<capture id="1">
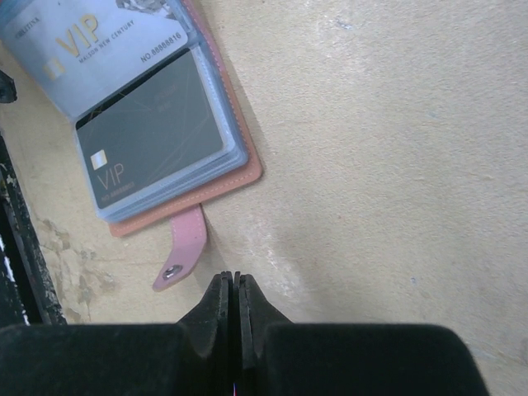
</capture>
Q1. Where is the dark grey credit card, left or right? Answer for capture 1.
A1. Left

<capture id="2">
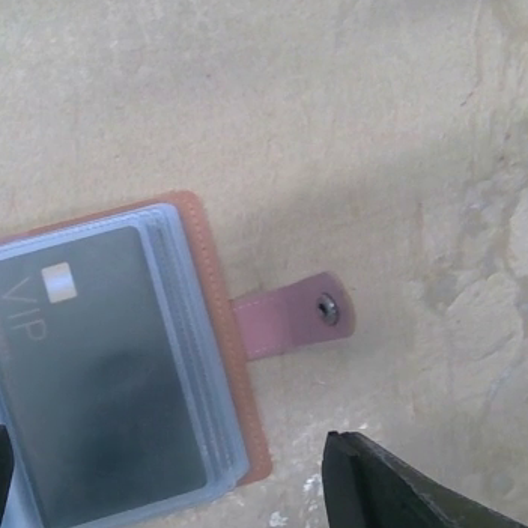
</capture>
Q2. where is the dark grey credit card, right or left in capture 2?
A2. Left

